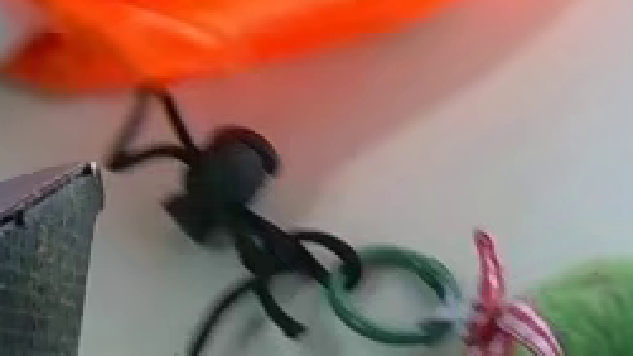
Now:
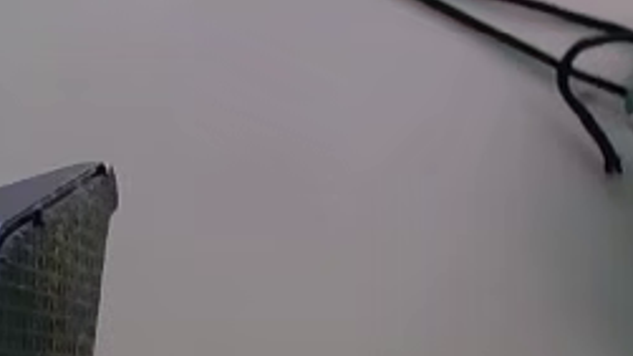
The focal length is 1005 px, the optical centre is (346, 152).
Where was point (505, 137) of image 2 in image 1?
out of view
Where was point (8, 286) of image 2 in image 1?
on the gripper
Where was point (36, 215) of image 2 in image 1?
on the gripper
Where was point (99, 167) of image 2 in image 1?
on the gripper
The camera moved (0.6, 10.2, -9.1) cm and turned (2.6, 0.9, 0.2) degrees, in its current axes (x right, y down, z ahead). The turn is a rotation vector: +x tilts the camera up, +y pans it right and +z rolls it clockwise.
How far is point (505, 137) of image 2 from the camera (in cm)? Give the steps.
Same point in image 1: out of view, so can't triangulate
Estimated depth ~ 19.2 cm
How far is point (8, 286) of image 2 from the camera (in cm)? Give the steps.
Same point in image 1: it moves with the camera, so can't triangulate
Estimated depth ~ 7.4 cm
